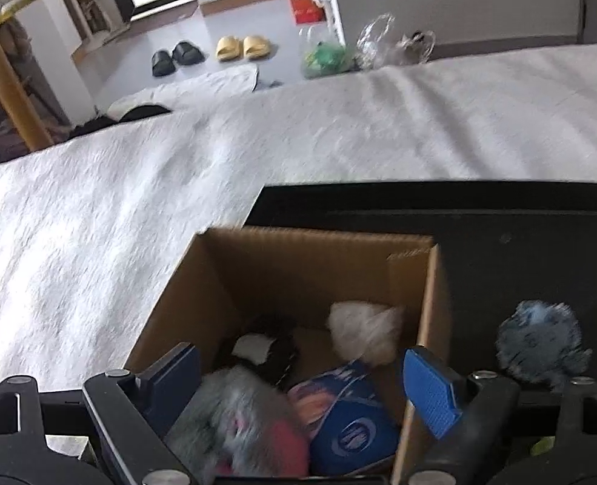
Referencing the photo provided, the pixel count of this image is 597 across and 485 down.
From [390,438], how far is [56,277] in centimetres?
38.4

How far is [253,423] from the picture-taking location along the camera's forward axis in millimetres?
203

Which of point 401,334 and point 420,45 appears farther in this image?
point 420,45

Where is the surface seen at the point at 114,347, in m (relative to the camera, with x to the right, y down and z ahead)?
(-0.152, 0.087, 0.346)

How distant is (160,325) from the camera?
238 mm

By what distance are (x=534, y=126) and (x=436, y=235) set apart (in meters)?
0.191

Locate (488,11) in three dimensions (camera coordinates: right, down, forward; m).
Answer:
(0.626, -0.764, 1.258)

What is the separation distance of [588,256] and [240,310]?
0.265 m

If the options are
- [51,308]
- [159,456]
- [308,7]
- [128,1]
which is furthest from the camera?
[128,1]

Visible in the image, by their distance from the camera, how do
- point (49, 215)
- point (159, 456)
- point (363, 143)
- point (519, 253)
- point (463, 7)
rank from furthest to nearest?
point (463, 7) > point (49, 215) > point (363, 143) > point (519, 253) > point (159, 456)

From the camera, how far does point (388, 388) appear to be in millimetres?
259

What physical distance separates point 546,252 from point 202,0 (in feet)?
8.401

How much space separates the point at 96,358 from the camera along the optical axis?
0.341 metres

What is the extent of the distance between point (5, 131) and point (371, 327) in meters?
1.403

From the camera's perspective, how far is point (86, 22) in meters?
2.553

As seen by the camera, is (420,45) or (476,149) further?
(420,45)

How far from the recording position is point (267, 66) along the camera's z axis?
1635 millimetres

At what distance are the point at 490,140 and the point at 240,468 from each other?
0.381m

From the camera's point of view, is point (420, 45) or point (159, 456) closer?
point (159, 456)

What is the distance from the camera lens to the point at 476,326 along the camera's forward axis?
28.5 cm

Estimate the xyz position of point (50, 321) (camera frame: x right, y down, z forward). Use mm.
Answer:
(-242, 77, 389)

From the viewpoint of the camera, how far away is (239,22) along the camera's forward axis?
6.881ft

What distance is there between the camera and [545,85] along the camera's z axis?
45.6 cm
